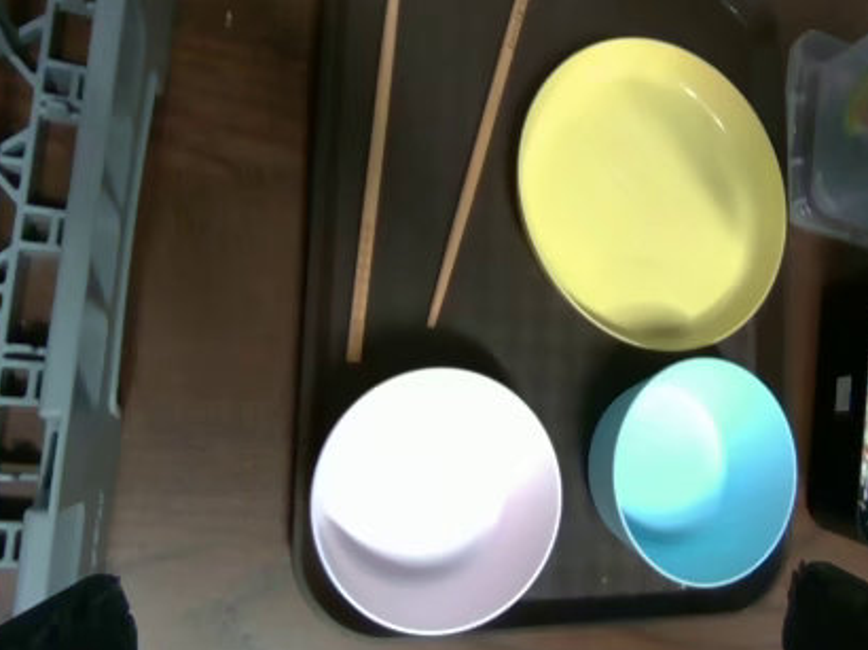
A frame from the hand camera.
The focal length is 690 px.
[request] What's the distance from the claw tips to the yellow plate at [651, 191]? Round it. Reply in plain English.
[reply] The gap between the jaw tips and the yellow plate at [651, 191] is about 15 in.
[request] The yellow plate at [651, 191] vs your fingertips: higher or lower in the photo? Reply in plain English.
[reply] The yellow plate at [651, 191] is higher in the photo.
